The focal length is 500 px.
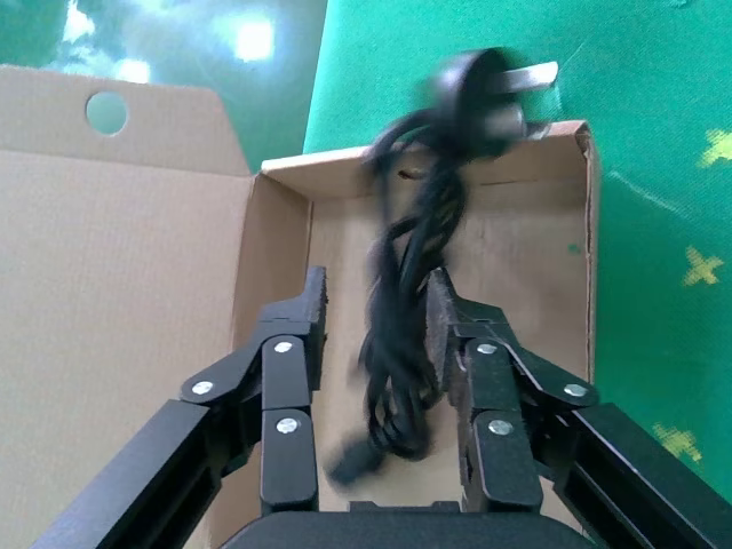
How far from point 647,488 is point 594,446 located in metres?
0.013

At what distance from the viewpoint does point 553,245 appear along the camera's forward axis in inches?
8.09

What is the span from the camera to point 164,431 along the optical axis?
9.1 cm

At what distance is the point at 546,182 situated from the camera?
0.693 feet

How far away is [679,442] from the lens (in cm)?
17.8

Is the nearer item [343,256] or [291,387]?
[291,387]

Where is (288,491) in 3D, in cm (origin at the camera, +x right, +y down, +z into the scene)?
(-1.2, 3.5, 7.8)

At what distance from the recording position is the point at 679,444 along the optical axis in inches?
6.99

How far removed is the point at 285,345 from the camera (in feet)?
0.382

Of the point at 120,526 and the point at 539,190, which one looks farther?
the point at 539,190

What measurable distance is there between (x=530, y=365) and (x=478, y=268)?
10.7 centimetres

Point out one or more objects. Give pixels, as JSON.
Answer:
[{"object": "data cable", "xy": [400, 332]}]

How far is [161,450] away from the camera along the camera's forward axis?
0.283 ft

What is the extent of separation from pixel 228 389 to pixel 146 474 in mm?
25

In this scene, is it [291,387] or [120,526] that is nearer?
[120,526]

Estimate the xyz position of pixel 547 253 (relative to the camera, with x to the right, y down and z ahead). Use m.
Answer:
(0.074, -0.009, 0.206)

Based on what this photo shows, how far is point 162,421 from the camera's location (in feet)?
0.307

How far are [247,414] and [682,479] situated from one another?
83mm
